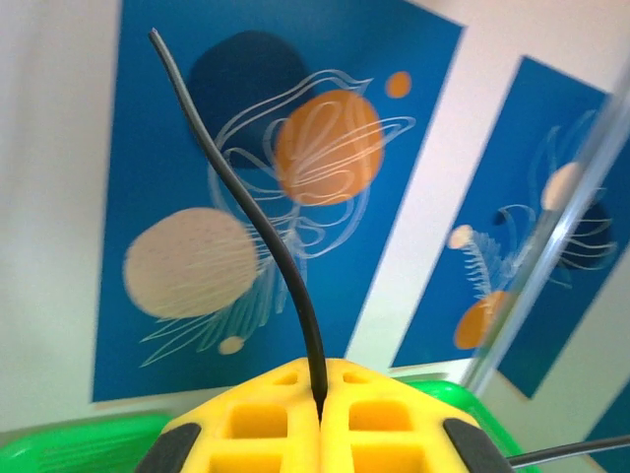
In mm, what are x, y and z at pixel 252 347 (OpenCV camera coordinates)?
(-102, 180, 624)

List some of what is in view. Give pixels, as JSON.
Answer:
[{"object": "black cable", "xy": [295, 286]}]

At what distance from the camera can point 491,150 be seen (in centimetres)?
64.4

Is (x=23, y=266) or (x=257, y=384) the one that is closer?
(x=257, y=384)

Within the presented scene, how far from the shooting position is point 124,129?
16.18 inches

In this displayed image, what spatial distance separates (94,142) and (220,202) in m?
0.152

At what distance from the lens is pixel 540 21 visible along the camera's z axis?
56.9cm

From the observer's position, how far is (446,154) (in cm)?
60.9

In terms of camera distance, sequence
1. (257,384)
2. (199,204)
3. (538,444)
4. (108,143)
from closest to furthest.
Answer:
(257,384) → (108,143) → (199,204) → (538,444)

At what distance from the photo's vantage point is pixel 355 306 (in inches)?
26.77

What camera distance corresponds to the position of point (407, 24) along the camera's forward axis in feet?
1.600

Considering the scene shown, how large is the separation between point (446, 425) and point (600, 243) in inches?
33.51

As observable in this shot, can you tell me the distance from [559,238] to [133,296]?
2.593 feet

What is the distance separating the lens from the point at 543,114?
2.151ft

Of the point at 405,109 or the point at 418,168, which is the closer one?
the point at 405,109

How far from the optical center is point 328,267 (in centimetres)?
61.4

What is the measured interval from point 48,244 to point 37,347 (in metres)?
0.145

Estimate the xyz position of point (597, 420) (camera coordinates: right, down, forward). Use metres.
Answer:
(0.528, 0.345, 0.719)
